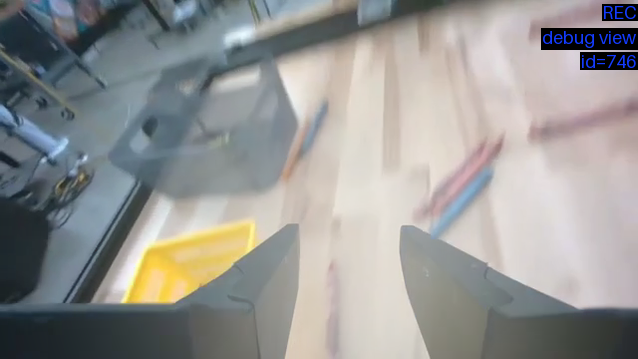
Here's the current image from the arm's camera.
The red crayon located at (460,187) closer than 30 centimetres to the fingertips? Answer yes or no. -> Yes.
